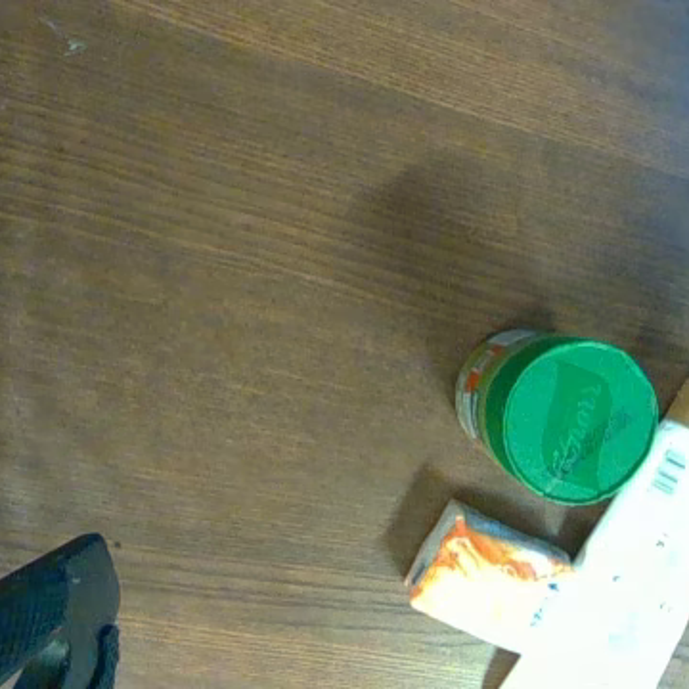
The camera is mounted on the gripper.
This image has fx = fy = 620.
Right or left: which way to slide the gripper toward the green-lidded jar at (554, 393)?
Right
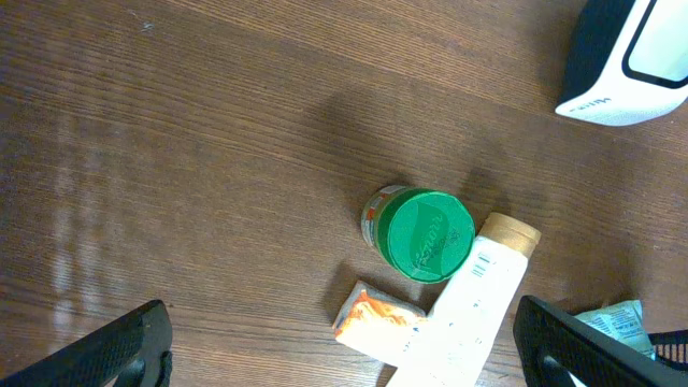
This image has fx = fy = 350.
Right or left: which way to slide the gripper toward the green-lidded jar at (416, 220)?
Right
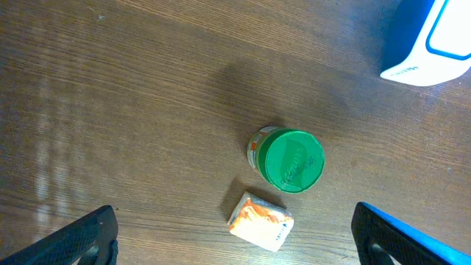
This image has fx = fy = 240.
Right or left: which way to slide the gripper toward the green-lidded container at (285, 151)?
Right
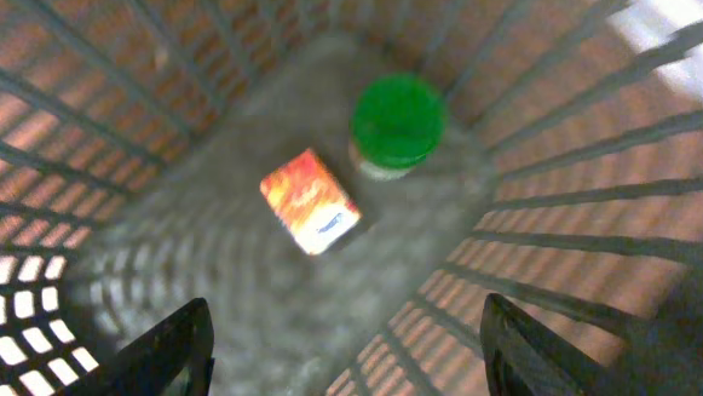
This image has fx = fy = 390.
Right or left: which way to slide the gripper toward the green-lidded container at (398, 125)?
Right
